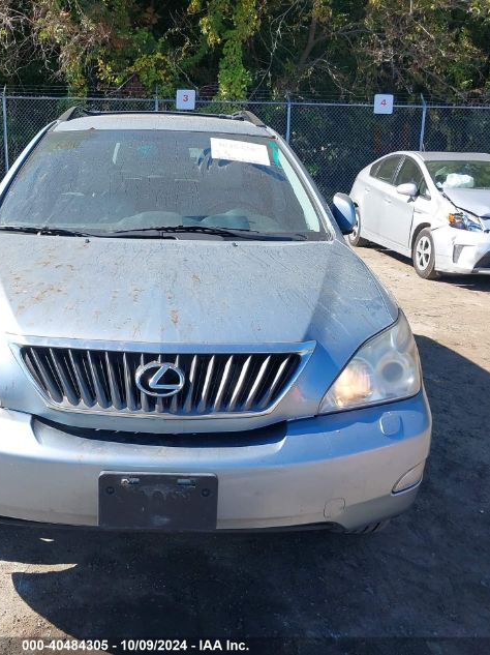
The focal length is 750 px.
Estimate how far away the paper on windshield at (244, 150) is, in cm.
427.7
